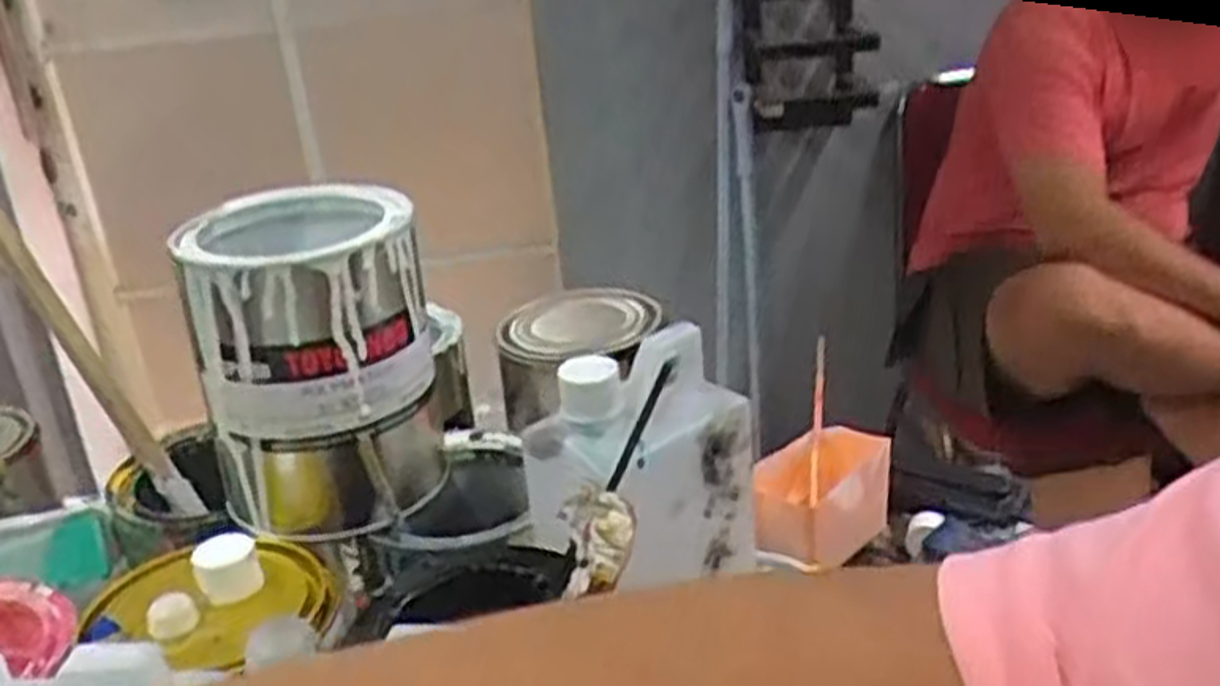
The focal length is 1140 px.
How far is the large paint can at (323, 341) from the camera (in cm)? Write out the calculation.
Edge pixels: (279, 187), (344, 536)
Real size: about 17.0 cm
Size in pixels = sqrt((344 - 279)^2 + (536 - 187)^2) = 355 px
Distance from the camera = focal length * real size / size in pixels = 1140 * 17.0 / 355 = 54.6 cm
